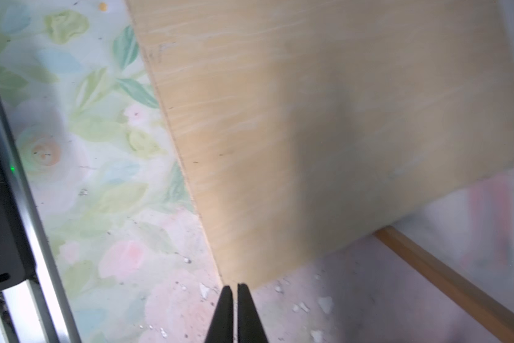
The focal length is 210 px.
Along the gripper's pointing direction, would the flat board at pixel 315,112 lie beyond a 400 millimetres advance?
no
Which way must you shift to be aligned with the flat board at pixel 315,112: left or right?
right
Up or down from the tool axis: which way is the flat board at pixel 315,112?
up
